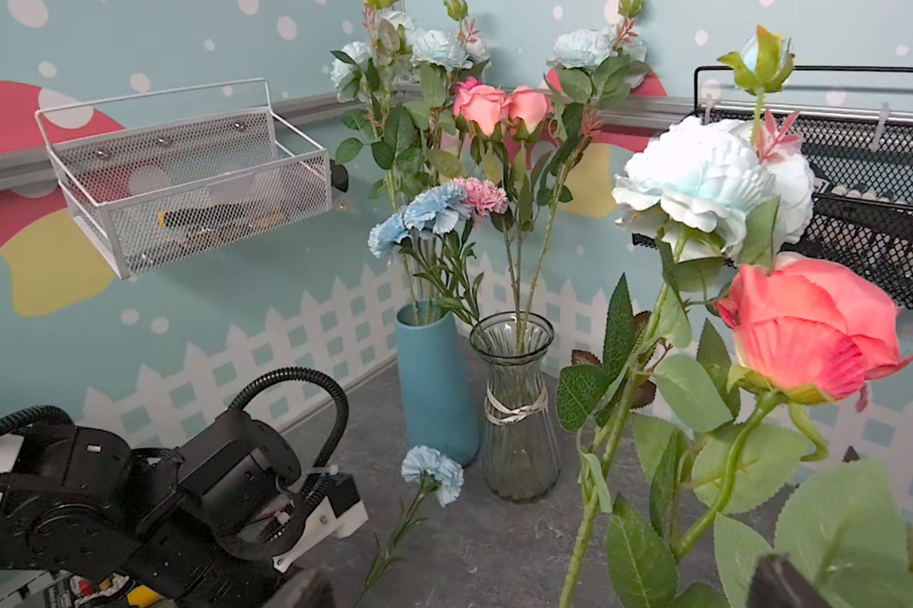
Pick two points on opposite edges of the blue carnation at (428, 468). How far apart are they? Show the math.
Actual size ≈ 7.6 cm
Edge pixels: (407, 453), (459, 491)
Size in the image = √((459 - 407)² + (491 - 453)²) = 64 px
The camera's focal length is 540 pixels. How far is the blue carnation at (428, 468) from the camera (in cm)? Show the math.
Distance = focal length × actual size / size in the image = 540 × 7.6 / 64 = 64.1 cm
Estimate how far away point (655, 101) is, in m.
0.66
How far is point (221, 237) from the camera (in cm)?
61.9
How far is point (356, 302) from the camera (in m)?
0.98
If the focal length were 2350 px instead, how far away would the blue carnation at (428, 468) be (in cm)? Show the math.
Distance = focal length × actual size / size in the image = 2350 × 7.6 / 64 = 279.1 cm
